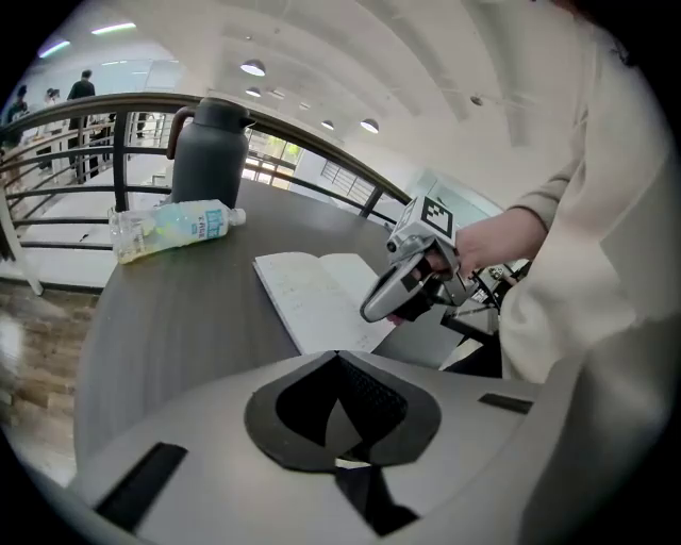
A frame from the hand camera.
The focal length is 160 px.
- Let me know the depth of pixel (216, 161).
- About 18 cm.
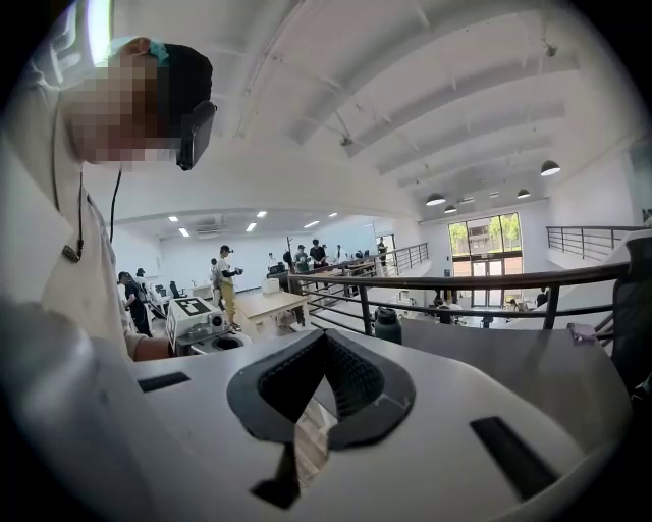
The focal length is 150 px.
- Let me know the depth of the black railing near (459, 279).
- About 72 cm.
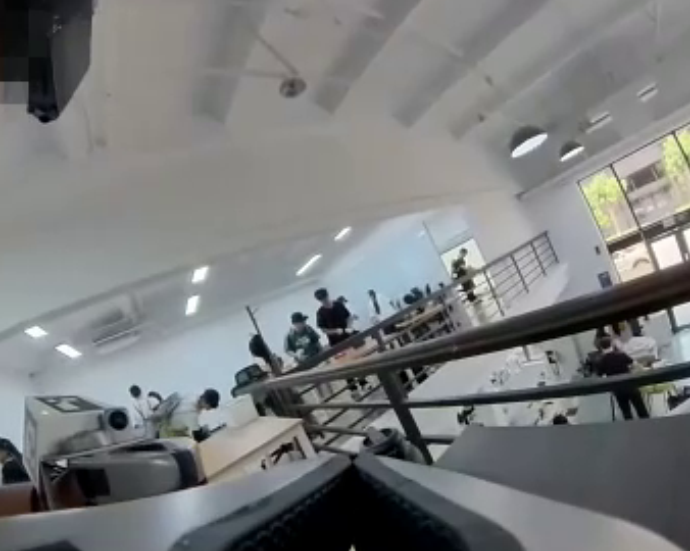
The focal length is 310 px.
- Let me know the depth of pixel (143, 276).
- About 209 cm.
